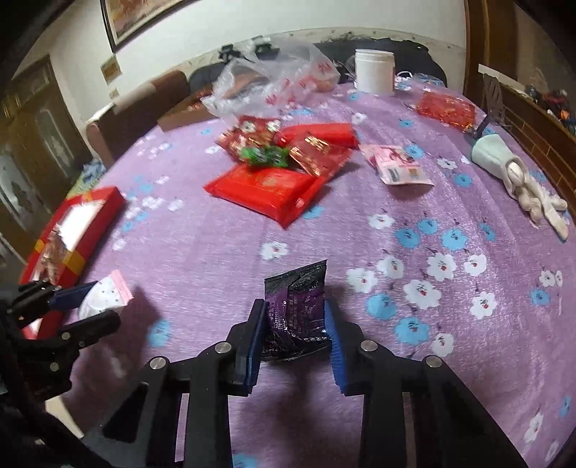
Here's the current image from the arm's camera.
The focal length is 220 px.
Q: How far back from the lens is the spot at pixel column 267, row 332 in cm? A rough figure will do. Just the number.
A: 10
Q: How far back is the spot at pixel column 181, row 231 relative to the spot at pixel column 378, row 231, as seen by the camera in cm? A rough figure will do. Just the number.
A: 4
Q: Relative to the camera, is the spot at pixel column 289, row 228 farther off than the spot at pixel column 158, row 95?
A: Nope.
